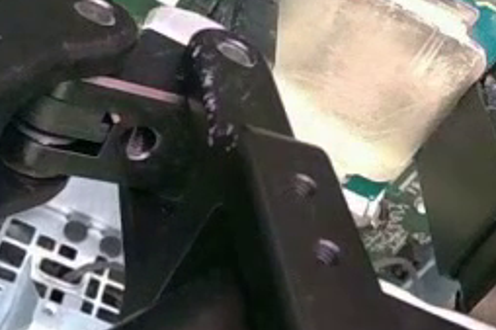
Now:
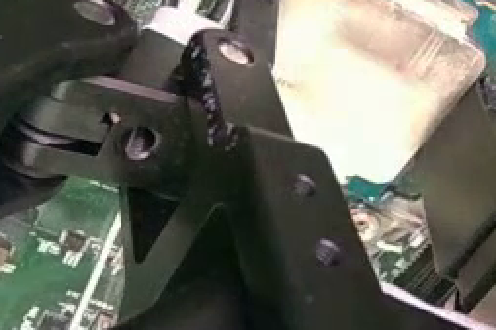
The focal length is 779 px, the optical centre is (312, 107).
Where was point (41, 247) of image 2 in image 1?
hidden
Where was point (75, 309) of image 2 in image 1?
hidden
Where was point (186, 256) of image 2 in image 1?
on the gripper
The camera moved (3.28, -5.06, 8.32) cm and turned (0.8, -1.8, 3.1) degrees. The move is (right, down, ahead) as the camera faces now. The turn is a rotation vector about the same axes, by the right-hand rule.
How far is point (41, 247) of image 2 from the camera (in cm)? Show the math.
Same point in image 1: hidden, so can't triangulate
Depth ≈ 19.2 cm
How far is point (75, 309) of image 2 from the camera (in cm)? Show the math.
Same point in image 1: hidden, so can't triangulate
Depth ≈ 20.6 cm
